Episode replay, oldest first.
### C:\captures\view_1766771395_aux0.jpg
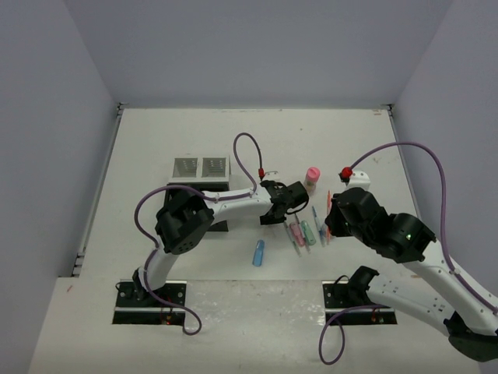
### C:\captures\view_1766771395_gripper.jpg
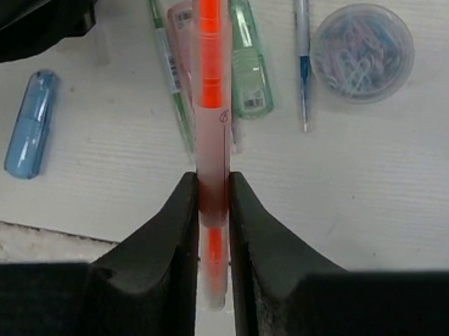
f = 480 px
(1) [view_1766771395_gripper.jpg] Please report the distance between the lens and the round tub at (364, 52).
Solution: 28.7 centimeters
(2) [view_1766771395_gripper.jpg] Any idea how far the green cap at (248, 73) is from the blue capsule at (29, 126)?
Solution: 17.3 centimeters
